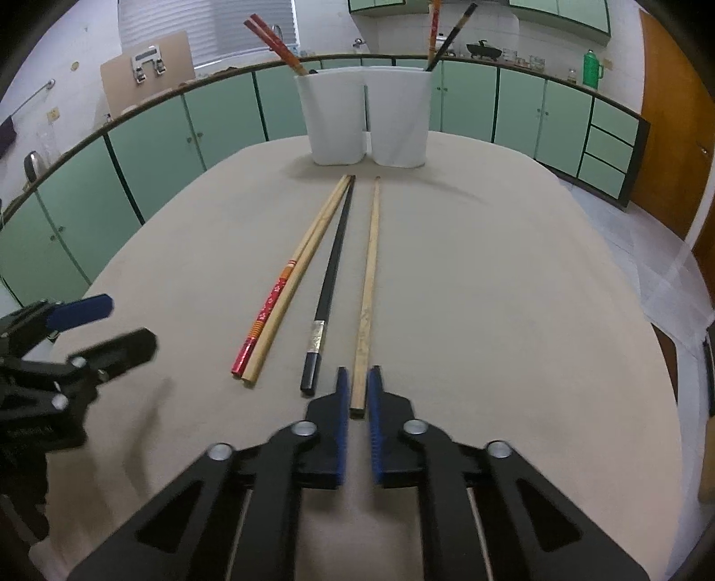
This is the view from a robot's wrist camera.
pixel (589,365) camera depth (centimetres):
11.2
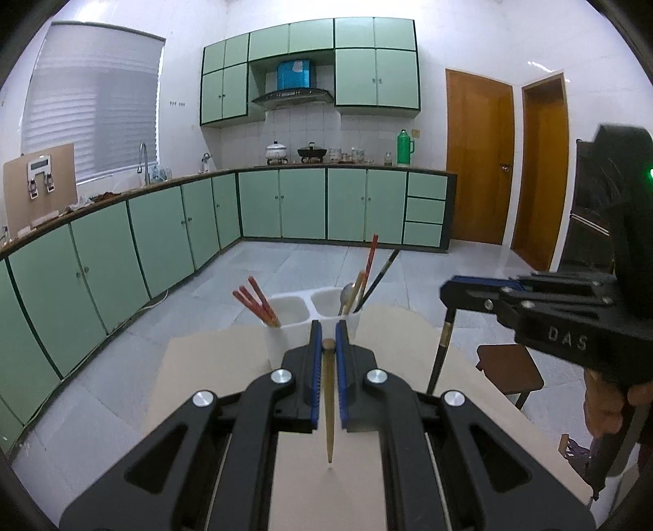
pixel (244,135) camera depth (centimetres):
266.4
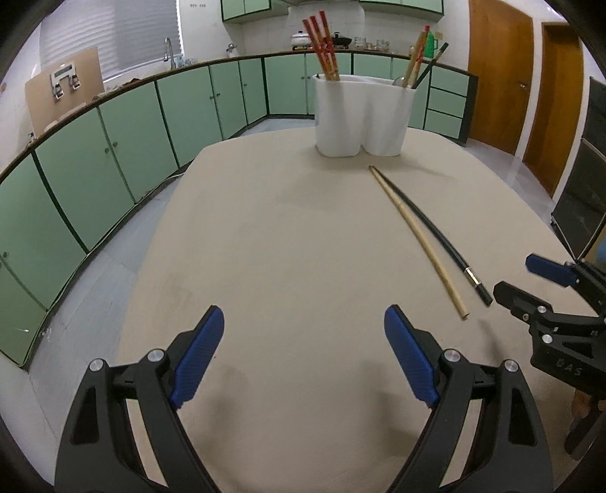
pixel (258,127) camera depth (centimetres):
210.5
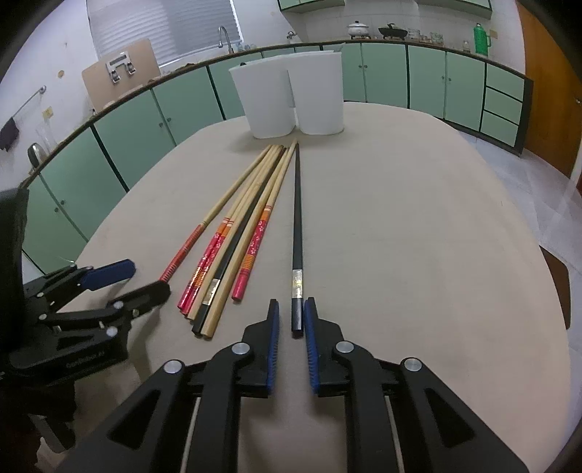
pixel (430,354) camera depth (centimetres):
9.0
